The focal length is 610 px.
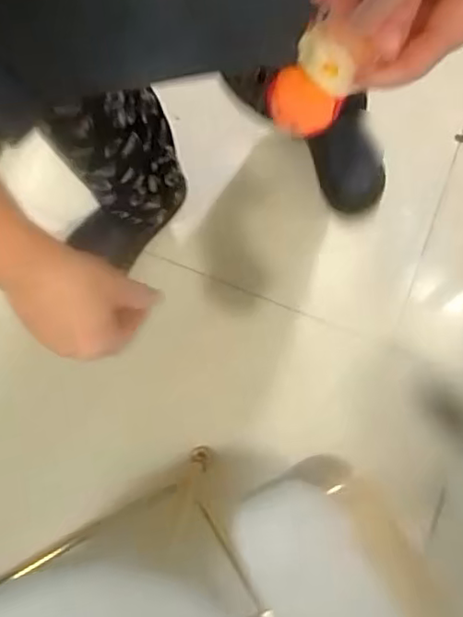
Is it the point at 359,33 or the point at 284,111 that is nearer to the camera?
the point at 359,33

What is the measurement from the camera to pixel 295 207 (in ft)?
3.411

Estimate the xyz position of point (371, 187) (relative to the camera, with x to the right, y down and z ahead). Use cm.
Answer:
(23.7, -20.5, 103.3)

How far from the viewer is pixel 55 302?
0.375 meters

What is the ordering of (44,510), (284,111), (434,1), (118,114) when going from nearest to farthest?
1. (434,1)
2. (284,111)
3. (118,114)
4. (44,510)

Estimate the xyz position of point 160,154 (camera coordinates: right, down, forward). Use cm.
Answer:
(-9.6, -20.7, 82.3)

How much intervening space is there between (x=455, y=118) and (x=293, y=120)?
0.883 metres

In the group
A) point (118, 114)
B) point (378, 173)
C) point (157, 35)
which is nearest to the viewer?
point (157, 35)

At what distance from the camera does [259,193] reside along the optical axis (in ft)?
3.416

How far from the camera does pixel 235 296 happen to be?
101.2 cm

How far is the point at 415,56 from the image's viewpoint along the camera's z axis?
0.865 feet

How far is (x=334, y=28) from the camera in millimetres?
262

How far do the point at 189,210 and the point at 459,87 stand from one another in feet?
1.698

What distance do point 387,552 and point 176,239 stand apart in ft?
2.017

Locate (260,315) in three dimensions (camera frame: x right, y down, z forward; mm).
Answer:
(48, 12, 1013)

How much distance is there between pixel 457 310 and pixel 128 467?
0.703 meters

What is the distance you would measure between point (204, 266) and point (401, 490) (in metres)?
0.497

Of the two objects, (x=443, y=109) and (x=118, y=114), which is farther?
(x=443, y=109)

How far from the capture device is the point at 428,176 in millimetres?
1033

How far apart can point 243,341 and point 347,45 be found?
777 mm

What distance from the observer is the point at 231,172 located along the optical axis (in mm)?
999

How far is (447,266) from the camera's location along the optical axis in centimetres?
118.1

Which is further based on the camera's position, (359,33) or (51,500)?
(51,500)
